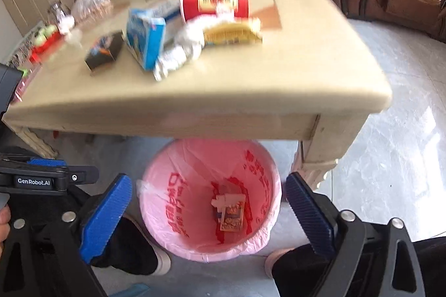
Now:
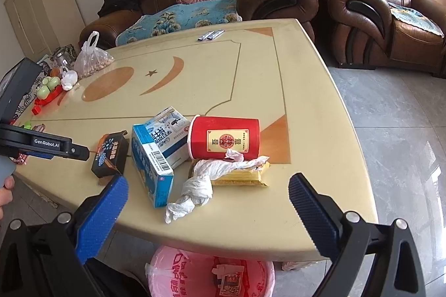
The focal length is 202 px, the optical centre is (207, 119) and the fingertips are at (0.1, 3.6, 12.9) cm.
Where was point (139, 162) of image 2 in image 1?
[132, 35]
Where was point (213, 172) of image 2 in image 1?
[205, 21]
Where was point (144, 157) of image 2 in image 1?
[136, 21]
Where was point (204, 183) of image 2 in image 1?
[196, 28]
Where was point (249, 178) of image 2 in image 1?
[240, 28]
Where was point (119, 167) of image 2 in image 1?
[112, 53]
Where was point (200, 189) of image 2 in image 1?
[192, 33]
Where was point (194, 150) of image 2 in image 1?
[186, 12]
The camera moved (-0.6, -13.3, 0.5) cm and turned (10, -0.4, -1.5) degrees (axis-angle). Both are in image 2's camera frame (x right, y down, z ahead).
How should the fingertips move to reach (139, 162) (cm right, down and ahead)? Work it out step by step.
Same point in image 1: (132, 35)
Lens distortion: too large to triangulate
Depth ≈ 25.6 cm
Right of the camera ≈ -9.1 cm
Down from the camera ≈ 5.9 cm
From the fingertips = (right, down, depth) - fingertips = (-9.1, 5.9, 25.6) - (0.1, 3.6, 12.9) = (-9.2, 2.3, 12.7) cm
Between the fingers? no
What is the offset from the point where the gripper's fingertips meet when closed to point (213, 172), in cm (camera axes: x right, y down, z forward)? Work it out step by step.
Same point in image 1: (205, 21)
Lens distortion: too large to triangulate
Depth ≈ 22.3 cm
Right of the camera ≈ 0.7 cm
Down from the camera ≈ 6.0 cm
From the fingertips = (right, down, depth) - fingertips = (0.7, 6.0, 22.3) - (0.1, 3.6, 12.9) = (0.6, 2.4, 9.4) cm
Between the fingers? no
